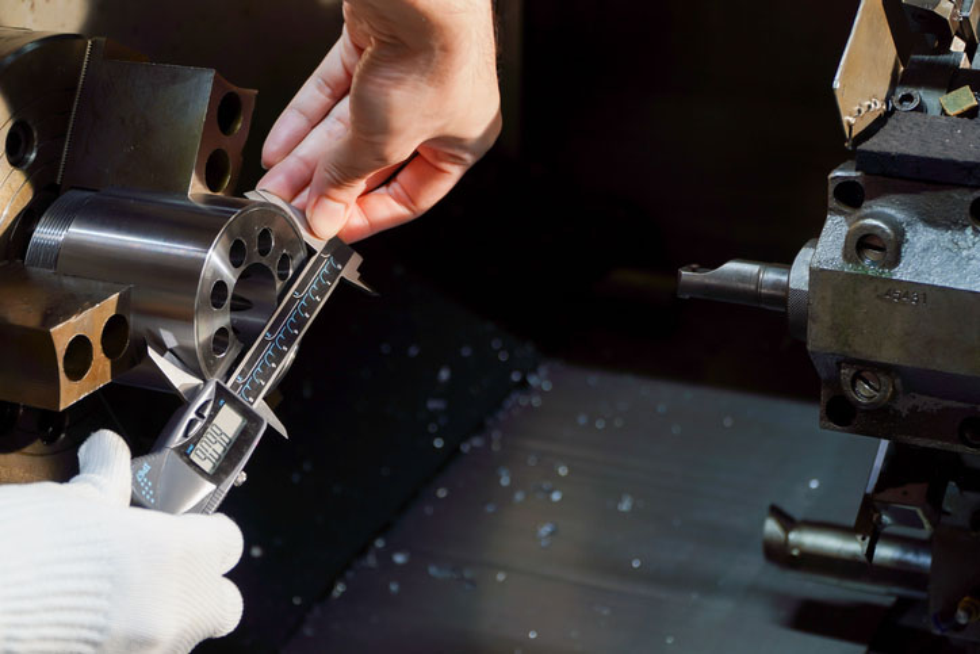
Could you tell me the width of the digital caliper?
7.9 centimetres
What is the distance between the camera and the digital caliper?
81.3 centimetres
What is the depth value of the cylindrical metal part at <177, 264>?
78.9 centimetres
